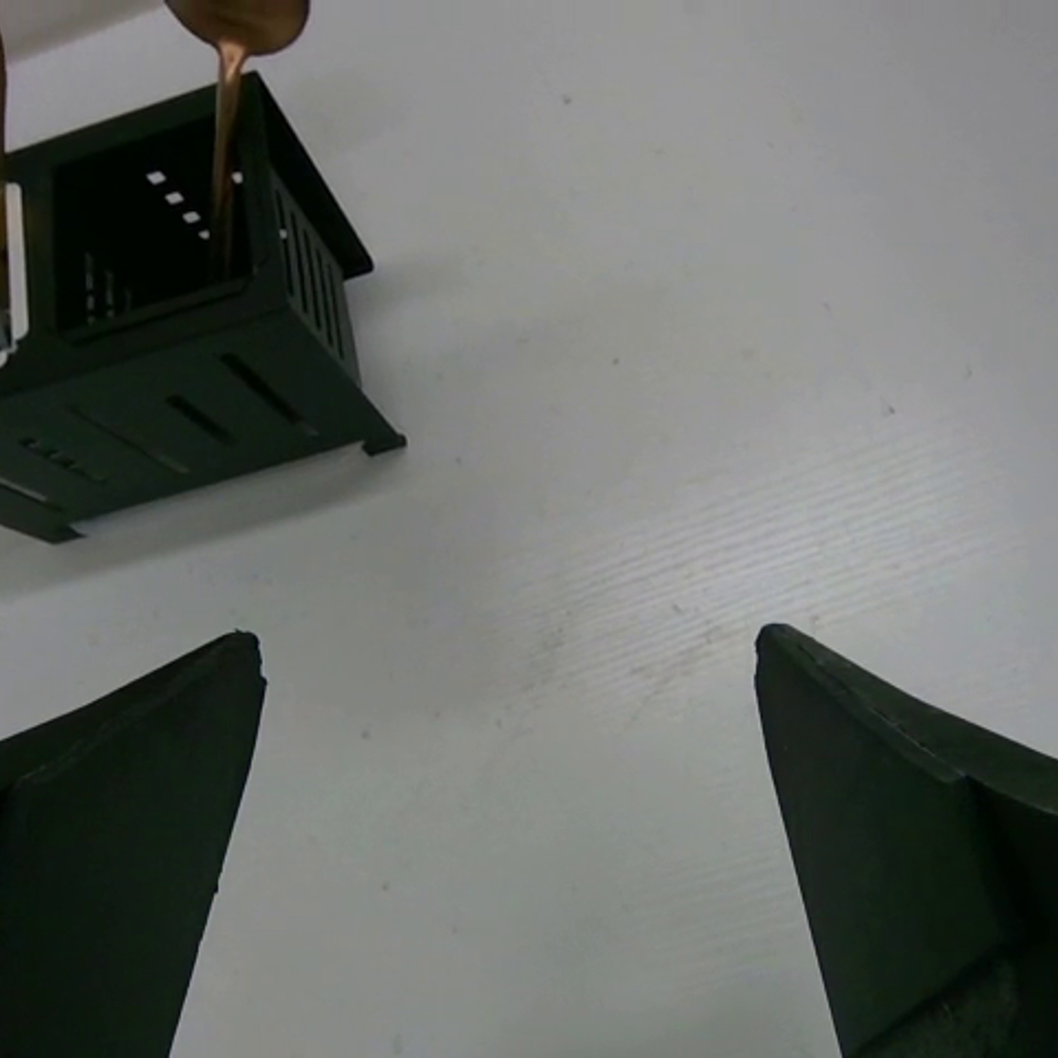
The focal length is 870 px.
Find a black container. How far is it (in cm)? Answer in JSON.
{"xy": [153, 384], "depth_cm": 31.5}
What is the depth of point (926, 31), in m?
0.429
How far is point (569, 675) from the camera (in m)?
0.373
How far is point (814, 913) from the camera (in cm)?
11.9
